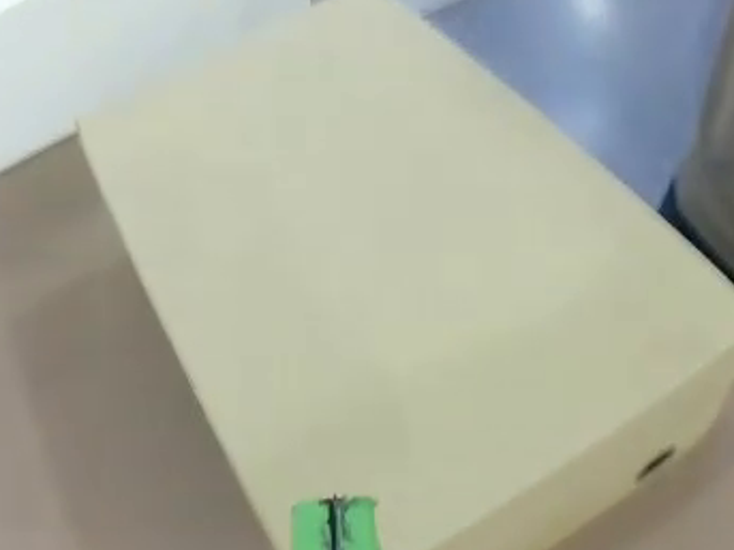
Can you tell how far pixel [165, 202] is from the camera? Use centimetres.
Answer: 39.5 cm
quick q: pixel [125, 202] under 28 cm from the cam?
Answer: nope
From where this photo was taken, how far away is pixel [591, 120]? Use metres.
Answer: 1.896 m
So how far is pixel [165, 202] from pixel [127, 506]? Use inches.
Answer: 7.0 in
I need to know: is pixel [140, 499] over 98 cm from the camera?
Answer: nope
